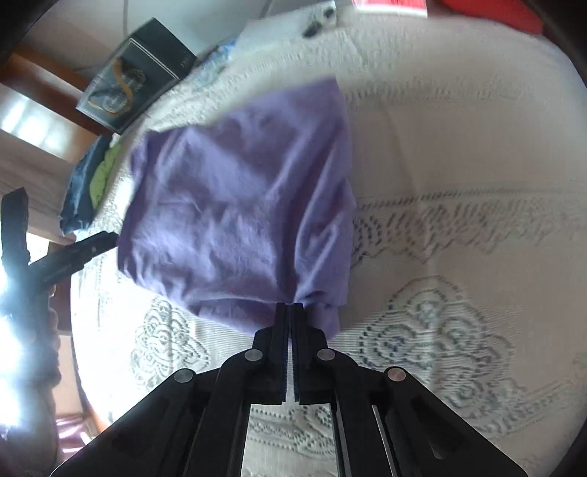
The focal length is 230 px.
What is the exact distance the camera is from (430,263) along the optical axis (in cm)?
11.4

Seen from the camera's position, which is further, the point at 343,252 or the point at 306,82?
the point at 306,82

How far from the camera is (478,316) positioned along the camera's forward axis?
93mm

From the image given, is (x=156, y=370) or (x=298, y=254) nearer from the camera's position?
(x=298, y=254)

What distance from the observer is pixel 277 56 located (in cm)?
22.4

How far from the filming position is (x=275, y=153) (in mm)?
149

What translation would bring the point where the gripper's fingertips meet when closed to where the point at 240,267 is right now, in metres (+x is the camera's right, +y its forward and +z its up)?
(-0.033, 0.016, 0.025)

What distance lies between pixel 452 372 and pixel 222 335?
16.4cm

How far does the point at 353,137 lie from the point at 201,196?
4.99 inches

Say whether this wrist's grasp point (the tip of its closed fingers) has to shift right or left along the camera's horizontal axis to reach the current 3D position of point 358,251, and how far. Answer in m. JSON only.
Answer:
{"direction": "right", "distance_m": 0.041}

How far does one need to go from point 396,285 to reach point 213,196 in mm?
142

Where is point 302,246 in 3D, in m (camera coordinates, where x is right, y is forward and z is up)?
(0.007, 0.128, 0.002)

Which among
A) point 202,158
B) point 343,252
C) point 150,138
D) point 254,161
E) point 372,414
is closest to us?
point 372,414

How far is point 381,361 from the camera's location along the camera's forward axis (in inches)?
4.44

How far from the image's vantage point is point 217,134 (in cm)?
17.1

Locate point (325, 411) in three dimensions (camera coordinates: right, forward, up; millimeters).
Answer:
(24, 117, -104)

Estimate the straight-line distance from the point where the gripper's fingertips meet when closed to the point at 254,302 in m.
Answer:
0.027

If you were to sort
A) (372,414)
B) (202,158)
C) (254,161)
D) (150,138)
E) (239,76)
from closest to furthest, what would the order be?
1. (372,414)
2. (254,161)
3. (202,158)
4. (150,138)
5. (239,76)

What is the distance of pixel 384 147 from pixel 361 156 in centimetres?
1.9

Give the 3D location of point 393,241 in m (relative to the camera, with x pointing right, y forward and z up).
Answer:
(0.063, 0.127, 0.005)

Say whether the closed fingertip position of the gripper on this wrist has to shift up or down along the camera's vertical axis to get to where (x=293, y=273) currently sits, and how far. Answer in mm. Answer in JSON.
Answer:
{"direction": "up", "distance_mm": 22}

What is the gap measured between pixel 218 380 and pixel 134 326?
23.3 cm

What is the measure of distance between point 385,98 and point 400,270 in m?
0.145

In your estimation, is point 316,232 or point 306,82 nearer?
point 316,232

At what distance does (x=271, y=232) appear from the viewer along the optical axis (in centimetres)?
13.7

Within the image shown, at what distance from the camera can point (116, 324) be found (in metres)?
0.241

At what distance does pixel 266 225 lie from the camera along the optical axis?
138 mm
